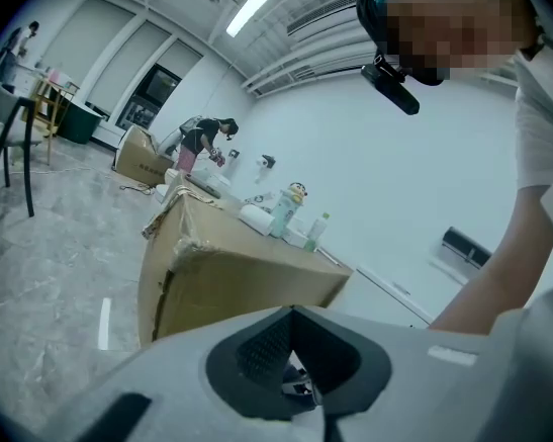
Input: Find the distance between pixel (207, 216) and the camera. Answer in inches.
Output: 11.6 in
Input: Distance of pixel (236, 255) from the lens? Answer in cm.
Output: 21.6 cm
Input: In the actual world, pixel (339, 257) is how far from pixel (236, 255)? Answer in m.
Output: 0.768 m
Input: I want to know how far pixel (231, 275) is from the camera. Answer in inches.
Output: 9.0 in
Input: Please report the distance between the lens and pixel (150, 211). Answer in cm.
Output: 74.6 cm
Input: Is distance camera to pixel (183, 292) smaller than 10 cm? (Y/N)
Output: N
